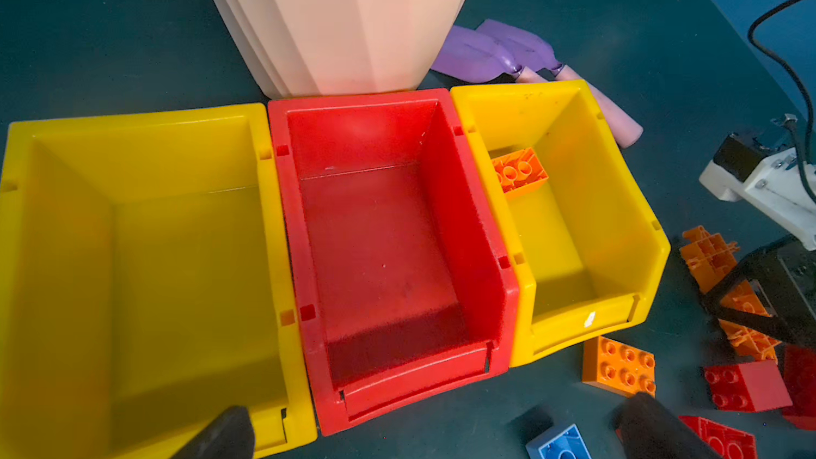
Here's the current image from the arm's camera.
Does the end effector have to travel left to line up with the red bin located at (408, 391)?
yes

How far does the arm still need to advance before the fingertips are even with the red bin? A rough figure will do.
0.09m

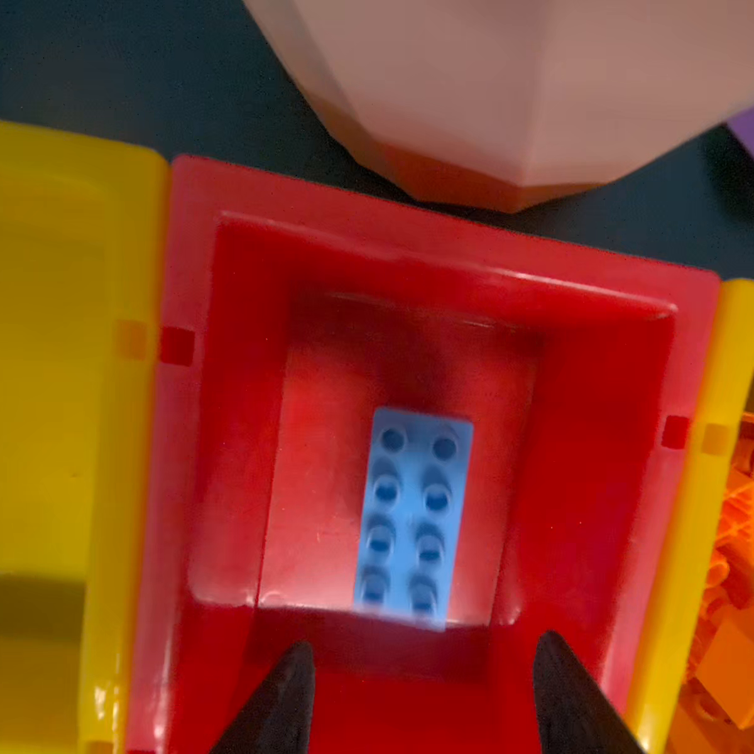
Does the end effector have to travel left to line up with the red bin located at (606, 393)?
no

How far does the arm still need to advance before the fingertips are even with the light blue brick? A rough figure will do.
0.04m

